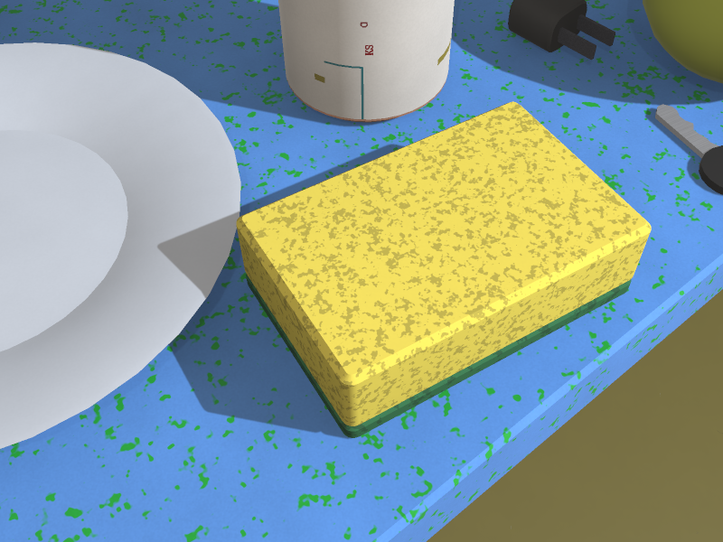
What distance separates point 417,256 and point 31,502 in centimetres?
12.7

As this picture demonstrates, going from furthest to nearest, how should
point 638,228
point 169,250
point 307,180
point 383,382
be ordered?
1. point 307,180
2. point 169,250
3. point 638,228
4. point 383,382

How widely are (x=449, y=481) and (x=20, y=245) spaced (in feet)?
0.535

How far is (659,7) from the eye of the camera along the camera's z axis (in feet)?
1.030

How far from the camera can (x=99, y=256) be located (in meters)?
0.281

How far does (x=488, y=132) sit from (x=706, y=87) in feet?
0.390

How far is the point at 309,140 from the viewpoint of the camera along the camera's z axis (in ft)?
1.052

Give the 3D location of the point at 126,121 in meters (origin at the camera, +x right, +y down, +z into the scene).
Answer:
(-0.087, -0.056, 0.313)

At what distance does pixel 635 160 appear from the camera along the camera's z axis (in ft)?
1.023

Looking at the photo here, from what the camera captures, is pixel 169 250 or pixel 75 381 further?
pixel 169 250

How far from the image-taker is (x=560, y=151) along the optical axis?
26.9cm

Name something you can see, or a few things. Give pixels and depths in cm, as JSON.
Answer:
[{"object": "sponge", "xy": [436, 262], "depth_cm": 24.1}]

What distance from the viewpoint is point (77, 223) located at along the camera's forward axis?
0.951 feet

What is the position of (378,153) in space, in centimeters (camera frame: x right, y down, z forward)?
(0.6, -4.4, 31.6)

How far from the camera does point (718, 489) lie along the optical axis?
118.1 cm

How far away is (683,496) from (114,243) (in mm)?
1089

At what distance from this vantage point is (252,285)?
0.887ft
